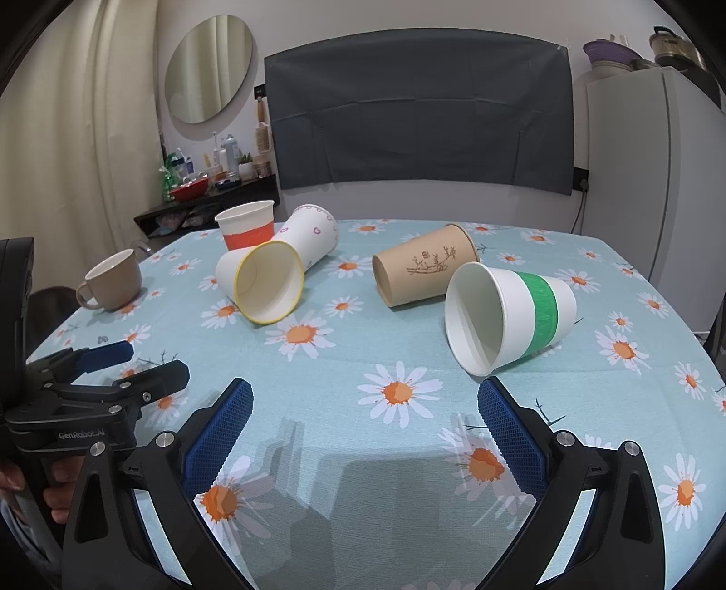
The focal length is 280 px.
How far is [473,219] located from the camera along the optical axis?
0.946 m

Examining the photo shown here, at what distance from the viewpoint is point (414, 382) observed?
185 millimetres

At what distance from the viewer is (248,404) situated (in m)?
0.105

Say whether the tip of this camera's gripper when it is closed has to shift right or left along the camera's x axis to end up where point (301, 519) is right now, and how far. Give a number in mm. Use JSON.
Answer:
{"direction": "left", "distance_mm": 32}

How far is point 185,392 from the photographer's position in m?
0.184

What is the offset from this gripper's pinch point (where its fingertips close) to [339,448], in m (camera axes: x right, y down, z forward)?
(-0.014, 0.048, 0.017)

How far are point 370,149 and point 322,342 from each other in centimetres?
89.8

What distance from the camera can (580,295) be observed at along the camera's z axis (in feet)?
0.832

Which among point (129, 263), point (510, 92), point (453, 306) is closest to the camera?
point (453, 306)

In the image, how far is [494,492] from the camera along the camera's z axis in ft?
0.360

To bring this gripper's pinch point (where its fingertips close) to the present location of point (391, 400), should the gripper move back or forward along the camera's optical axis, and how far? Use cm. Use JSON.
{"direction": "forward", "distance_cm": 4.5}

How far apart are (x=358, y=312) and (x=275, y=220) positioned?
1048 mm

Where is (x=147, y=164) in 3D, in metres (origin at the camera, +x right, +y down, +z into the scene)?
(-1.049, -0.671, 0.938)

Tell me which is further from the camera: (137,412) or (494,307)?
(494,307)

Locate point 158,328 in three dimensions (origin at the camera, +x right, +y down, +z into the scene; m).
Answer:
(-0.238, 0.031, 0.263)

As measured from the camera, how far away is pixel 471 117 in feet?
2.456

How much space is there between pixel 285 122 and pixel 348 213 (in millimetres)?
469

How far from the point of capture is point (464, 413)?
15.8cm

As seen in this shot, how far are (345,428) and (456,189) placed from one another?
3.135 feet

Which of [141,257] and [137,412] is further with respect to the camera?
[141,257]

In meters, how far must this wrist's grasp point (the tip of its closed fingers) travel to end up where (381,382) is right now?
0.063

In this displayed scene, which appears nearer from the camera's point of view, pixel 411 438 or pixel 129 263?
pixel 411 438

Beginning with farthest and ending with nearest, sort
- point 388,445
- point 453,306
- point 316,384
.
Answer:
point 453,306 → point 316,384 → point 388,445

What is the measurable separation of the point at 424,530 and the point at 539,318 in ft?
0.465

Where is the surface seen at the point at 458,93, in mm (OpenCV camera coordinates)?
(329, -709, 713)

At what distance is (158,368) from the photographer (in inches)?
4.96

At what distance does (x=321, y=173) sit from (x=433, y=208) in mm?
449
